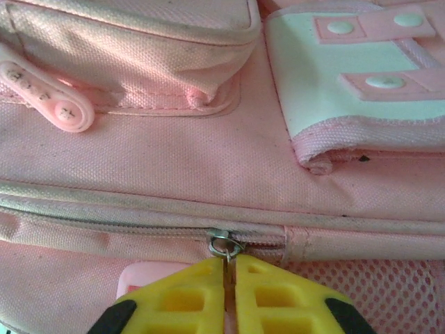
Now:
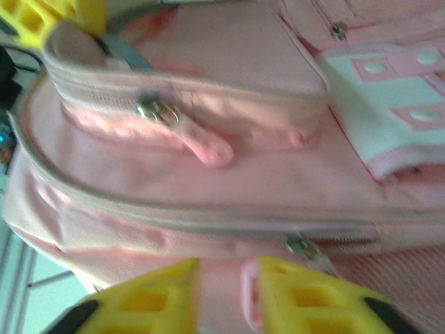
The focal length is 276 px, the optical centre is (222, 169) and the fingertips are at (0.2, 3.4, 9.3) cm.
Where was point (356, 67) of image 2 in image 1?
[317, 25]
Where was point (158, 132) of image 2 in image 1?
out of view
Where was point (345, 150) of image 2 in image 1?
[271, 122]
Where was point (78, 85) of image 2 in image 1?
out of view
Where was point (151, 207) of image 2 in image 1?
out of view
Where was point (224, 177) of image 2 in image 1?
[83, 145]
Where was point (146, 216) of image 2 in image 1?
out of view
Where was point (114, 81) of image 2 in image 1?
out of view
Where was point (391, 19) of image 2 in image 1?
out of view
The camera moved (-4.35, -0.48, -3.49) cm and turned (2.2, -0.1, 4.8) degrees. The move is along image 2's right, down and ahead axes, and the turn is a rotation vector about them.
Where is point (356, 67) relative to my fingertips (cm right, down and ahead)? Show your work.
Match in image 1: (317, 25)
Lens distortion: small
Corrected for the turn = (317, 25) rotated by (-2.2, 0.1, -4.8) degrees = (304, 31)
Shift in x = 304 − 356 = -52 px
Pixels from centre = 304 − 222 = 82 px
Depth = (focal length × move right − pixels from centre × move ahead) / shift = (276 × (-4.35) − 82 × (-3.49)) / (-52) = (-1200.6 − (-286.18)) / (-52) = -914.42 / (-52) = 17.6 cm
Right of the camera ≈ 8.7 cm
Down from the camera ≈ -6.6 cm
From the fingertips = (right, down, depth) − fingertips = (8.7, -6.6, 17.6) − (0.2, 3.4, 9.3) = (8.5, -10.0, 8.3) cm
Would closing now pinch that exact spot? no
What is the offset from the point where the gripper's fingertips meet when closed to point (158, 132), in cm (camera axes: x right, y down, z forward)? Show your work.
Match in image 1: out of view, so can't triangulate
Estimated depth ≈ 11.7 cm
Right of the camera = (x − centre x) × depth / focal length = (158 − 222) × 11.7 / 276 = -2.7 cm
Down from the camera = (y − centre y) × depth / focal length = (132 − 169) × 11.7 / 276 = -1.6 cm
From the fingertips = (right, down, depth) − fingertips = (-2.7, -1.6, 11.7) − (0.2, 3.4, 9.3) = (-2.9, -5.0, 2.4) cm
Would closing now pinch that exact spot? no
